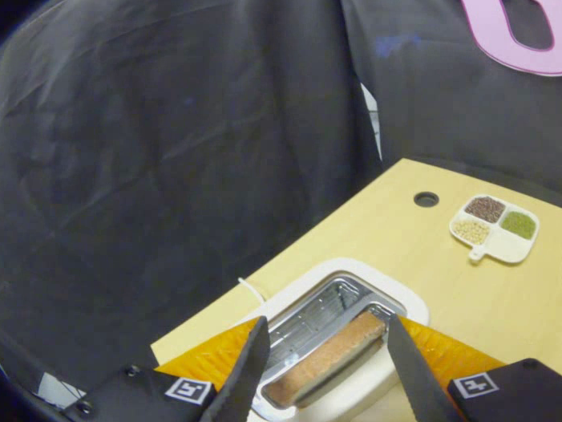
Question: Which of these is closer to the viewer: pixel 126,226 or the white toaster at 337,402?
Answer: the white toaster at 337,402

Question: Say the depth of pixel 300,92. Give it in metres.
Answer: 0.614 metres

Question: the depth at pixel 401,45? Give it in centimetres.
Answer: 47.7 centimetres

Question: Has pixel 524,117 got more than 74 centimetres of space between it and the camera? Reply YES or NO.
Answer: NO

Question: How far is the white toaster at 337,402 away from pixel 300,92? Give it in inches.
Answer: 27.3 inches

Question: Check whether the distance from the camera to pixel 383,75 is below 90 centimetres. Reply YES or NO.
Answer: YES

